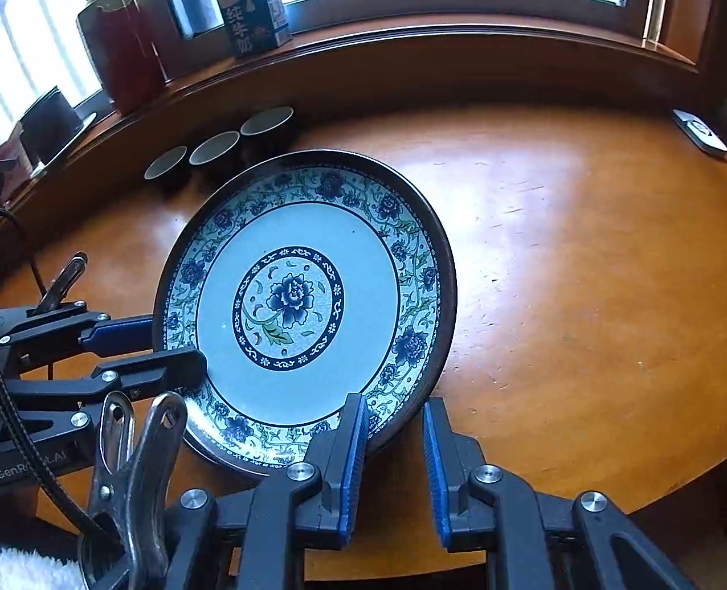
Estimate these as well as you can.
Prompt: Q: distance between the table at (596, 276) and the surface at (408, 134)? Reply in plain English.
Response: It comes to 21.8 centimeters.

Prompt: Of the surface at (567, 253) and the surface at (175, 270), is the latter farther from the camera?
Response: No.

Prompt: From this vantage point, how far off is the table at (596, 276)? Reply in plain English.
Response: Roughly 19.8 centimeters from the viewpoint.

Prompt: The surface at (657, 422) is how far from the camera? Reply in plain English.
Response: Close to 13.9 centimeters.

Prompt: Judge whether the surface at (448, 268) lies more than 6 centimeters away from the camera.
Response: Yes.

